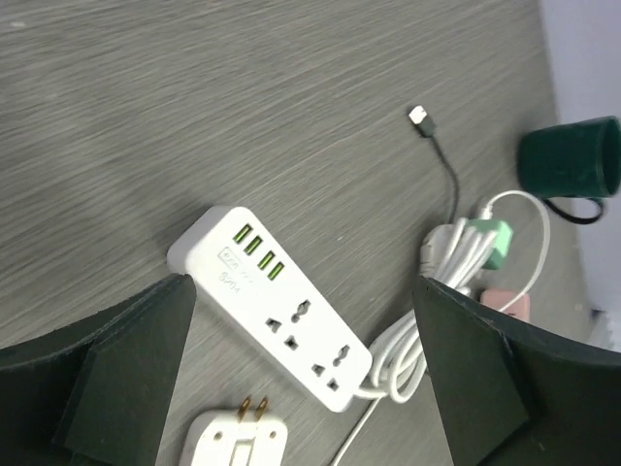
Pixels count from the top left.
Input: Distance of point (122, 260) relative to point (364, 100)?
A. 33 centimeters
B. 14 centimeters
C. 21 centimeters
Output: C
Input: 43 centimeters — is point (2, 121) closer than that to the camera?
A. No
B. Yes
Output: B
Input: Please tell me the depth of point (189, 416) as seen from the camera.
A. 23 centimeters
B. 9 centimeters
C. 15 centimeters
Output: A
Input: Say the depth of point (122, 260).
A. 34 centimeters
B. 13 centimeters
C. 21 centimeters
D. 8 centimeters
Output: C
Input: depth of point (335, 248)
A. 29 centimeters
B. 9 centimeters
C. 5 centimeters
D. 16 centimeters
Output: A
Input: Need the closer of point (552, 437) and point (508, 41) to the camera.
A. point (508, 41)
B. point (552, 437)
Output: B
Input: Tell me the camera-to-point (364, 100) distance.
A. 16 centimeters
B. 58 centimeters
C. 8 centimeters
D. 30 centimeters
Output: D
